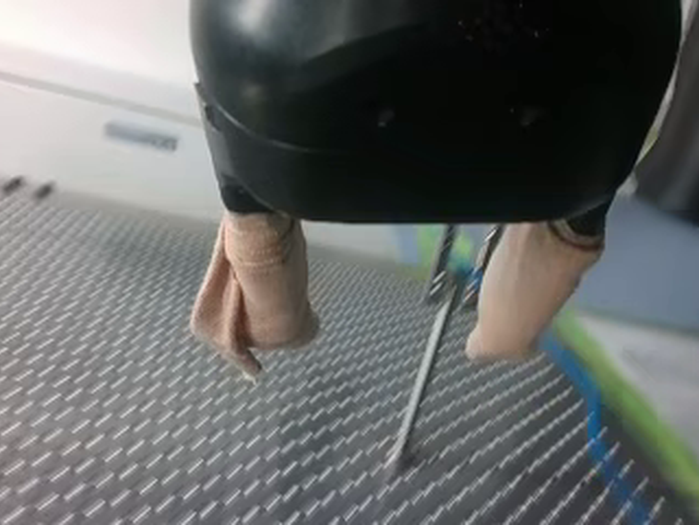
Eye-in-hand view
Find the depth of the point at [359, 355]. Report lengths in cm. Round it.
51cm
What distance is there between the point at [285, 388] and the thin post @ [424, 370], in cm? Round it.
11cm
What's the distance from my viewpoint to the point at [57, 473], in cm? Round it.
31cm
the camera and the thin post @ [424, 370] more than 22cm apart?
yes
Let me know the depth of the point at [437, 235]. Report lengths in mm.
828mm
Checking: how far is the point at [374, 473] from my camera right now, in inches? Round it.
15in
